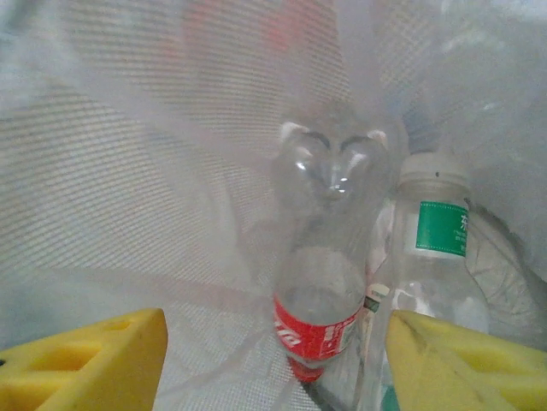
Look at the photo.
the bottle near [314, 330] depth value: 8.2 inches
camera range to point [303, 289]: 8.1 inches
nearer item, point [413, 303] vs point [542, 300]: point [413, 303]
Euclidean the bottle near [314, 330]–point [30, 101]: 7.2 inches
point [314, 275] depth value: 8.1 inches
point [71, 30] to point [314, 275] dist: 6.6 inches
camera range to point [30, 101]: 4.2 inches
